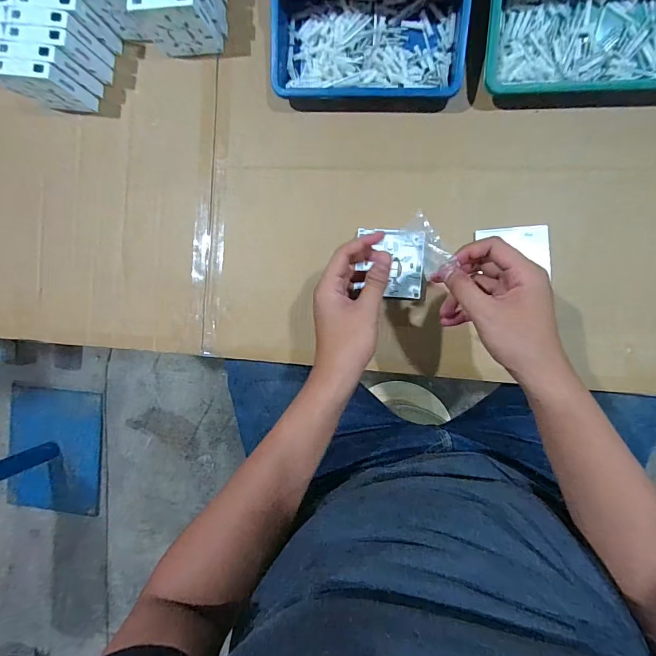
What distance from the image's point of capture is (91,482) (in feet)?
4.698

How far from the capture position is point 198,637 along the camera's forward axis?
1.113ft

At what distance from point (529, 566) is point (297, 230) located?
0.434m

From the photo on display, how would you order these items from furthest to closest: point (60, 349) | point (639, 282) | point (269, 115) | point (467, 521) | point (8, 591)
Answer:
1. point (8, 591)
2. point (60, 349)
3. point (269, 115)
4. point (639, 282)
5. point (467, 521)

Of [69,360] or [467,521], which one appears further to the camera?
[69,360]

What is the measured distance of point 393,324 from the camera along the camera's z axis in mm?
501

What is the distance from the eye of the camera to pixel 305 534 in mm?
349

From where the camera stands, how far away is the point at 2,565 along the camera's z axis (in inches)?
60.33

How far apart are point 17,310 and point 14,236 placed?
0.115m

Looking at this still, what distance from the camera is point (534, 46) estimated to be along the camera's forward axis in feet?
1.425

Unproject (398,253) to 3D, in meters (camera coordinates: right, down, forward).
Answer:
(0.093, -0.097, 0.489)

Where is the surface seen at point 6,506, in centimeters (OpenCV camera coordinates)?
(-122.8, 68.1, 150.5)

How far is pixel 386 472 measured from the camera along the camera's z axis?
0.398 metres

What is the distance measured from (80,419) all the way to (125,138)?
1.241 m

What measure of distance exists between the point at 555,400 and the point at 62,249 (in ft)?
2.231

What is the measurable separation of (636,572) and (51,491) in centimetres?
175.9

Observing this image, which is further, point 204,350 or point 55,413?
point 55,413

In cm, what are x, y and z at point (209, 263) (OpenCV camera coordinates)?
(-17.0, -9.3, 54.9)

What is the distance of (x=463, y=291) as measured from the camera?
1.105 ft

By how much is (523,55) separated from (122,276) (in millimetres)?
607

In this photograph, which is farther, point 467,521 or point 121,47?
point 121,47

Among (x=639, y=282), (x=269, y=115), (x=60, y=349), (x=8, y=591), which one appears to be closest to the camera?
(x=639, y=282)

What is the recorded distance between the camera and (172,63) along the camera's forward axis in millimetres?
536
